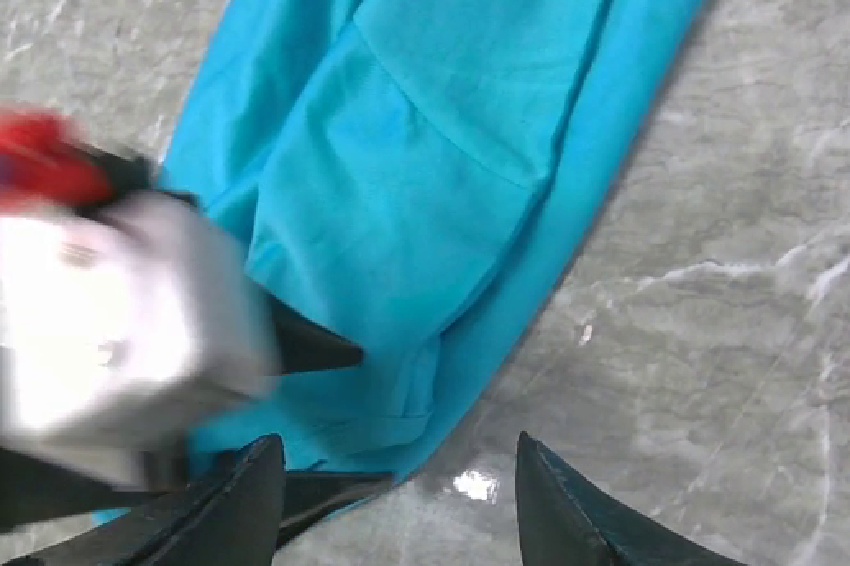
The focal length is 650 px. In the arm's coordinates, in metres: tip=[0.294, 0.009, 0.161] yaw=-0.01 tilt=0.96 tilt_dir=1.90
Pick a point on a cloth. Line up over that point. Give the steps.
Cloth: pixel (409, 146)
Spot straight below the gripper: (558, 418)
Gap right in the image ~ -0.059 m
Gap up in the image ~ 0.120 m
Image right, in the arm's axes = (cos(yaw), sin(yaw)) = (cos(-0.01), sin(-0.01)) = (1.000, -0.010)
Image up, in the arm's axes = (-sin(yaw), cos(yaw)) = (0.010, 1.000)
Move = gap right * image right + gap up * image up = -0.059 * (1.000, -0.010) + 0.120 * (0.010, 1.000) = (-0.058, 0.121) m
Goal = tip + move = (0.294, 0.009) + (-0.058, 0.121) = (0.236, 0.130) m
Distance to move = sqrt((-0.058)**2 + 0.121**2) = 0.134 m
Lined up before the move (within 0.02 m)? 0.134 >= 0.02, so no
